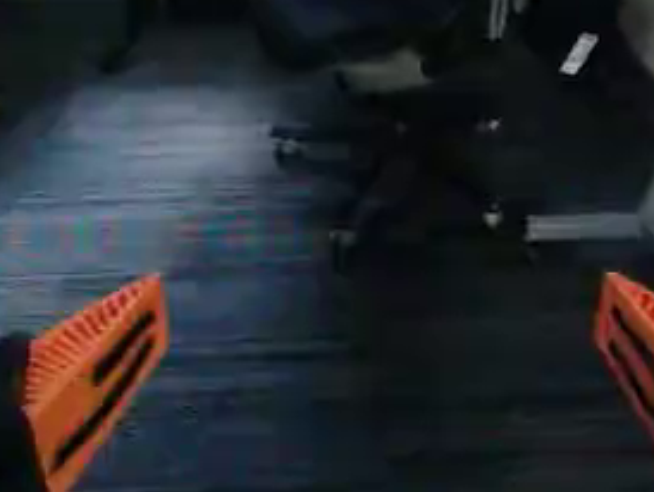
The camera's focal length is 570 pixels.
The surface at (x=118, y=318) lies at roughly 0.5 ft from the camera.
The surface at (x=426, y=385) lies at roughly 3.6 ft from the camera.
The surface at (x=192, y=345) lies at roughly 3.9 ft from the camera.
The surface at (x=182, y=17) lies at roughly 6.9 ft from the camera.
The surface at (x=380, y=177) lies at roughly 4.6 ft from the camera.
The surface at (x=22, y=232) lies at roughly 4.6 ft from the camera.
distance from the surface at (x=380, y=177) to the surface at (x=182, y=17) is roughly 3.9 ft
